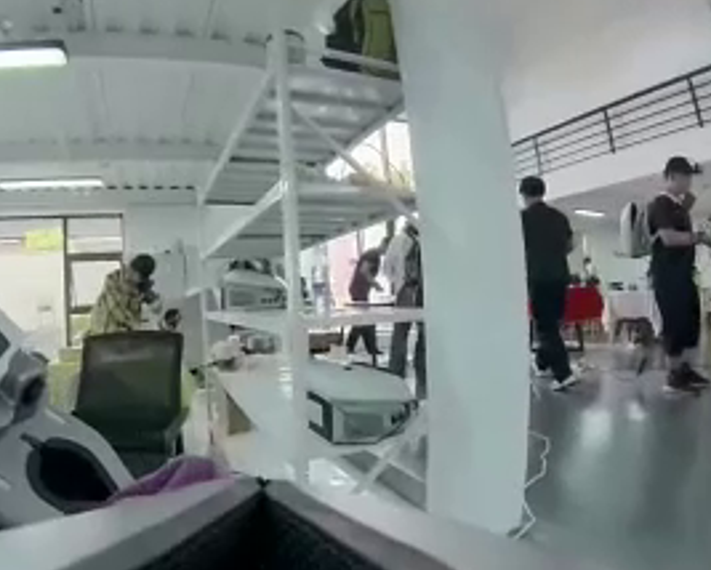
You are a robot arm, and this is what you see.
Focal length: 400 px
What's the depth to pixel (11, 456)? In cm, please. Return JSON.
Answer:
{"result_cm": 15.1}
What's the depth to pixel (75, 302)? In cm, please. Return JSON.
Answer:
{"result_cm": 461.0}
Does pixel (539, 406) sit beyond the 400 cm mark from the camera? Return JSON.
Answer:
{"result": false}
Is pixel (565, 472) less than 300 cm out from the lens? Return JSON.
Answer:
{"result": true}
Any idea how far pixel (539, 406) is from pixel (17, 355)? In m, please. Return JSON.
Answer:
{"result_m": 2.914}
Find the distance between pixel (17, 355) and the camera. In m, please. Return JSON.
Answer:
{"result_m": 0.165}
